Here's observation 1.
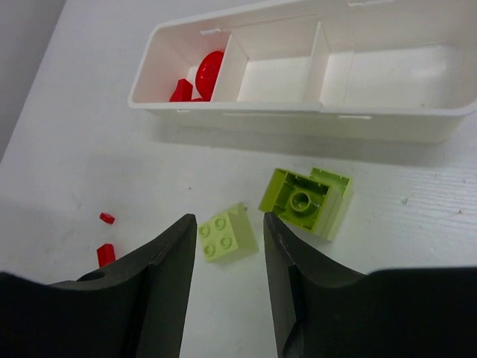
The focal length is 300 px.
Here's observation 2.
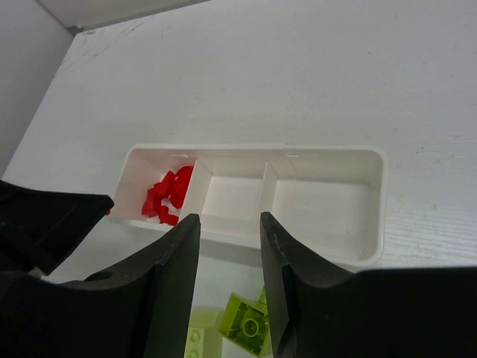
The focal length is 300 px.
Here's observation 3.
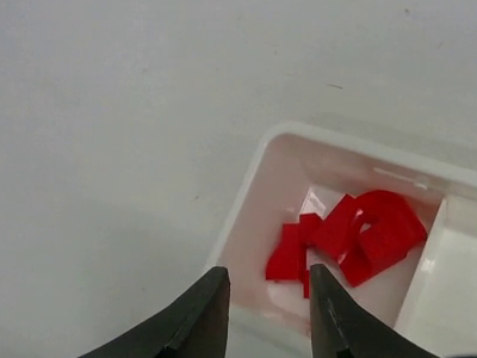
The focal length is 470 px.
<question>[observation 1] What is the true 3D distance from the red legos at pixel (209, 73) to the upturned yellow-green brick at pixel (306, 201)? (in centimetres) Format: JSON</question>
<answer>{"estimate_cm": 18.4}</answer>
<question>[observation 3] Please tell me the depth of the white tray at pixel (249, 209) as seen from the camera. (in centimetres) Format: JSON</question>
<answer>{"estimate_cm": 23.3}</answer>
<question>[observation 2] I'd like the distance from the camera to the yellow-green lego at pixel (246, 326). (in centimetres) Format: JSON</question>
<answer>{"estimate_cm": 22.7}</answer>
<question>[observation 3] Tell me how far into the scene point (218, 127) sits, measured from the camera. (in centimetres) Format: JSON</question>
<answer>{"estimate_cm": 32.4}</answer>
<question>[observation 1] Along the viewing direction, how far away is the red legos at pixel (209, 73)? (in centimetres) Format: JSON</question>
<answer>{"estimate_cm": 30.2}</answer>
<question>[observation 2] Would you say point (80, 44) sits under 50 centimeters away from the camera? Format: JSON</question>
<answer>{"estimate": false}</answer>
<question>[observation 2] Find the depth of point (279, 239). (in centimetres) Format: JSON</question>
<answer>{"estimate_cm": 10.4}</answer>
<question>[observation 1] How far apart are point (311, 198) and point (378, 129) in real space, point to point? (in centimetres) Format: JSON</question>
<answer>{"estimate_cm": 7.1}</answer>
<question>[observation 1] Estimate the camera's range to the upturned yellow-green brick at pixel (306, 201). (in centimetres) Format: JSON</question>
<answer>{"estimate_cm": 18.8}</answer>
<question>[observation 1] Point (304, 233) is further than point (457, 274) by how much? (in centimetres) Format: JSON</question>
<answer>{"estimate_cm": 20.4}</answer>
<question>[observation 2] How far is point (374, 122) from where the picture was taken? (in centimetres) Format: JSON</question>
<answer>{"estimate_cm": 31.1}</answer>
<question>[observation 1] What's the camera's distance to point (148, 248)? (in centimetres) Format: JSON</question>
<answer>{"estimate_cm": 9.7}</answer>
